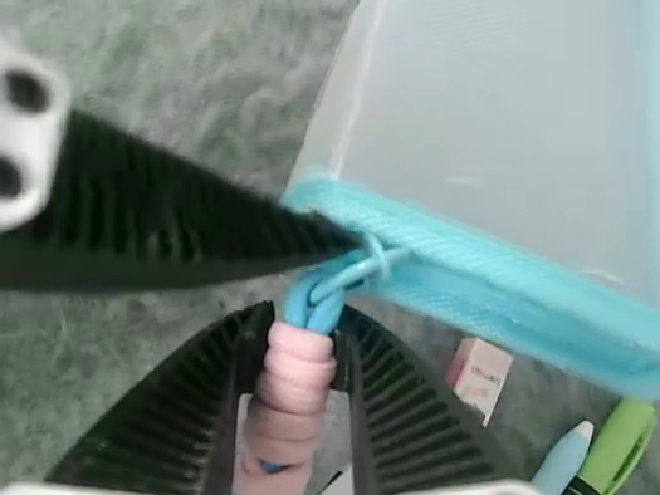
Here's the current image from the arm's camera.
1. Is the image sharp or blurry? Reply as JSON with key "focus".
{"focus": "blurry"}
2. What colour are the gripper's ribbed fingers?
Black.
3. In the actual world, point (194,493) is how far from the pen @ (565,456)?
About 0.177 meters.
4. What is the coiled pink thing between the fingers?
It looks like a pink cord wrapped into a pull tab, joined to a blue loop.
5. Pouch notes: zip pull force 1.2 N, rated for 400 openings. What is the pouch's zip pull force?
The pouch's zip pull force is 1.2 N.
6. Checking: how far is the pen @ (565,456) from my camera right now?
Close to 0.217 meters.
